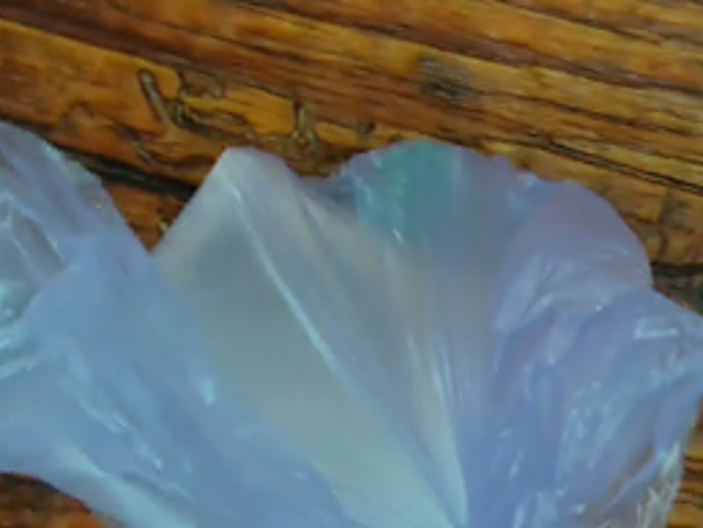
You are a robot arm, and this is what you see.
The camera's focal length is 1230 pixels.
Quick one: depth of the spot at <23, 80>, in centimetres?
Around 63.7 cm
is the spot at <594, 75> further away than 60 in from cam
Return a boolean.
False
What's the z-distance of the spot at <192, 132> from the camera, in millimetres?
Around 629 mm
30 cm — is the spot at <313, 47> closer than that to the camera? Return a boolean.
False
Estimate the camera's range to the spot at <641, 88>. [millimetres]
Around 612 mm
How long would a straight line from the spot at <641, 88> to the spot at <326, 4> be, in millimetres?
Around 164 mm
